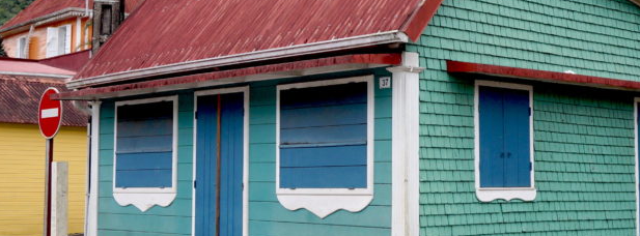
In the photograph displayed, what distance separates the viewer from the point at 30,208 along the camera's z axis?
68.5 feet

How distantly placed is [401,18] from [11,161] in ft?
42.2

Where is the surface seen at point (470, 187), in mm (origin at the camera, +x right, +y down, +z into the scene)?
(1503, 703, 10334)

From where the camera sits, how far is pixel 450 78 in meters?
10.2

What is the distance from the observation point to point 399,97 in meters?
9.78

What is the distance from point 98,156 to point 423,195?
6079 mm

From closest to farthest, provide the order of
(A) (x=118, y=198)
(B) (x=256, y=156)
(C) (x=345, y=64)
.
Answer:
(C) (x=345, y=64)
(B) (x=256, y=156)
(A) (x=118, y=198)

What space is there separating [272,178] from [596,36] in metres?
4.15

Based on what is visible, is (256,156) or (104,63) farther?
(104,63)

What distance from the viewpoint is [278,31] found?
11.3 m

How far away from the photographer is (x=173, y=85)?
1212cm

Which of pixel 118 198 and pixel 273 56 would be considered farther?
pixel 118 198

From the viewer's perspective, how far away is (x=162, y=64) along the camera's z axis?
12688 millimetres

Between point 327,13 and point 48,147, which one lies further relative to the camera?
point 48,147

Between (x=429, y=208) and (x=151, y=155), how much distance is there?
15.4ft

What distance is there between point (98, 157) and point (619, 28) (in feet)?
23.4

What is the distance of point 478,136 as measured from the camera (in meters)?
10.5

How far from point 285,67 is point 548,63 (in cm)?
305

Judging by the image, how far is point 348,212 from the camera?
10307 mm

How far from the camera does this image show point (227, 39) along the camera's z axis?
12009 mm

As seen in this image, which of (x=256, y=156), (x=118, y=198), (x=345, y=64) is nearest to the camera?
(x=345, y=64)

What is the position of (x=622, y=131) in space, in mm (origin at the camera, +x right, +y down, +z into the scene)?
(3628, 172, 12203)

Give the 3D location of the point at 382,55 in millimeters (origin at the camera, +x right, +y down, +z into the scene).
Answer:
(571, -575, 9519)
